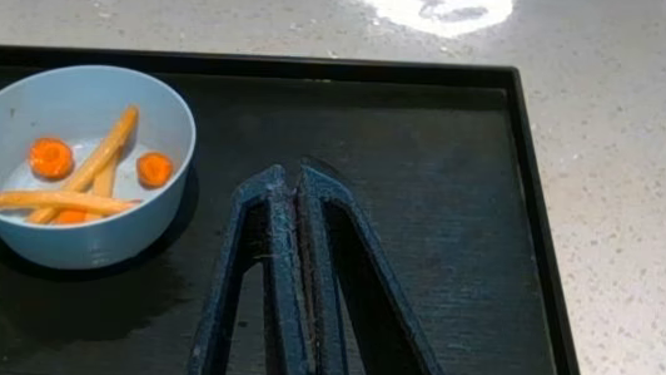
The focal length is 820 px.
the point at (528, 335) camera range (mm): 391
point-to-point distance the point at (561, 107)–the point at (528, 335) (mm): 191
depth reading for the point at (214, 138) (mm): 473
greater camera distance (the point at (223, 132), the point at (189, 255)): point at (223, 132)
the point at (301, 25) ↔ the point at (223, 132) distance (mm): 133
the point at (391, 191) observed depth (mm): 456
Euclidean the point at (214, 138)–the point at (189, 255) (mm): 91
